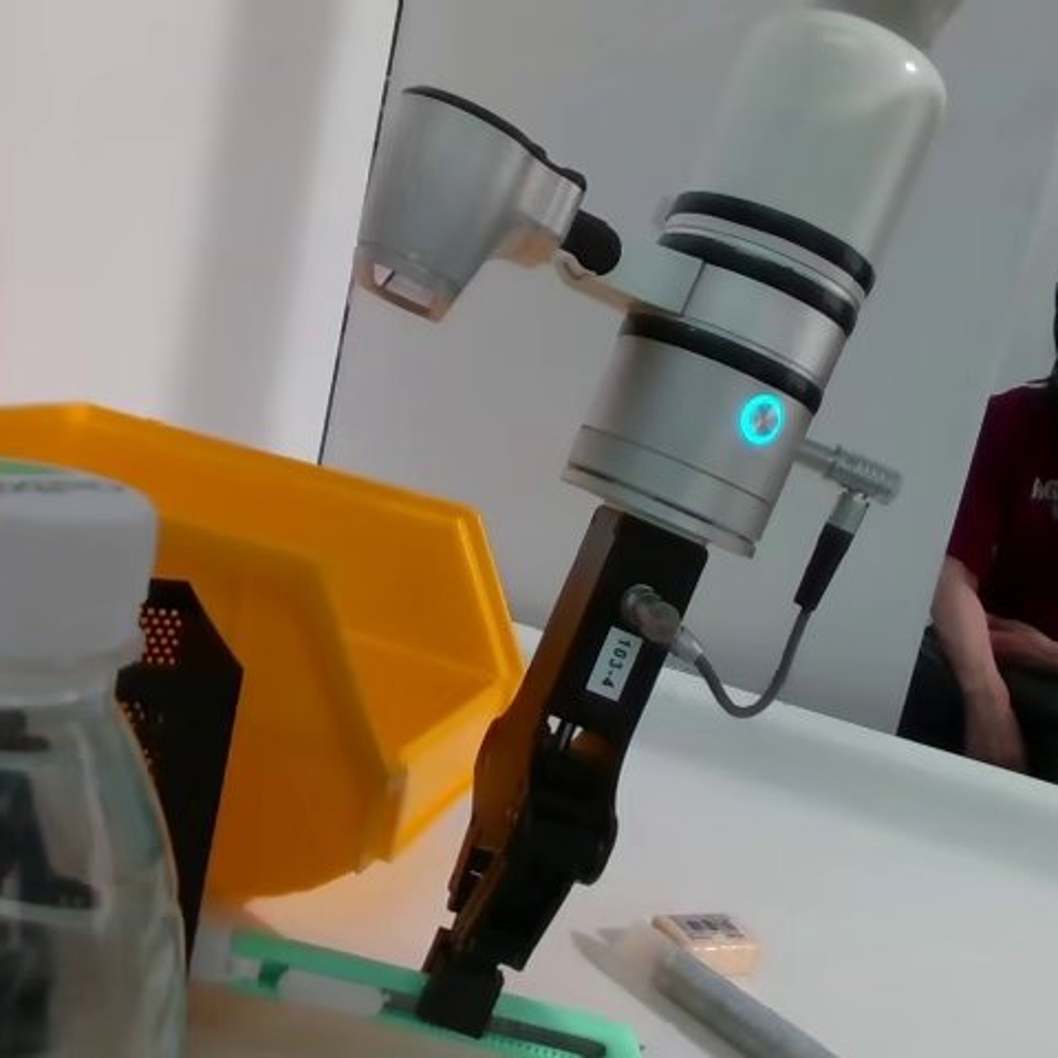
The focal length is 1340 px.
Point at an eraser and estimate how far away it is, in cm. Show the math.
Pixel: (719, 942)
Edges: (683, 915), (755, 965)
Size in pixels = √((755 - 683)² + (965 - 915)²) = 88 px
Real size ≈ 2.9 cm
Depth = focal length × real size / size in pixels = 1340 × 2.9 / 88 = 44.2 cm
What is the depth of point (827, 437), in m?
0.821
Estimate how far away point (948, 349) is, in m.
0.799
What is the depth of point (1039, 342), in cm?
257.6
